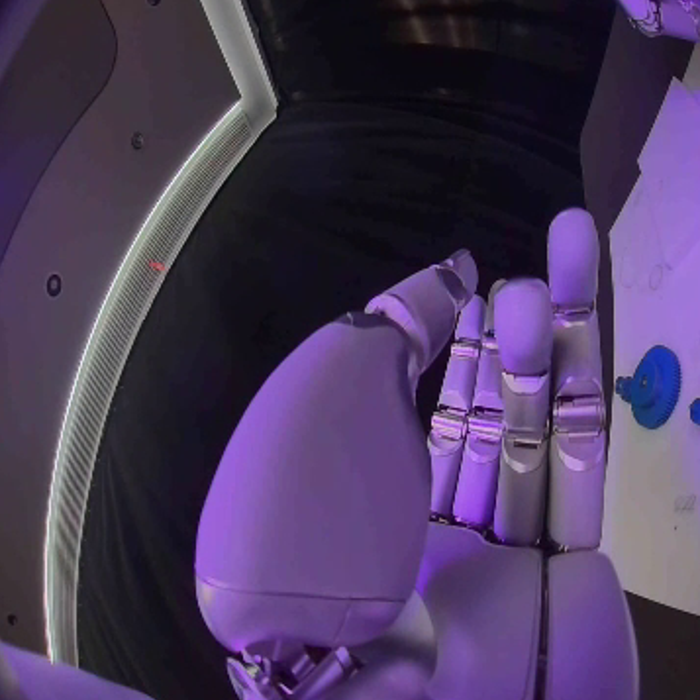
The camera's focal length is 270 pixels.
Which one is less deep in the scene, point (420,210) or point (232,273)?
point (420,210)
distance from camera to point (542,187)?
about 69.8cm
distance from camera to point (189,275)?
about 111.0cm
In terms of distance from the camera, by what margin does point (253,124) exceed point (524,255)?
about 69.5cm
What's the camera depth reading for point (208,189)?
about 127.1cm
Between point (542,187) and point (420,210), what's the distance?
about 45.2cm
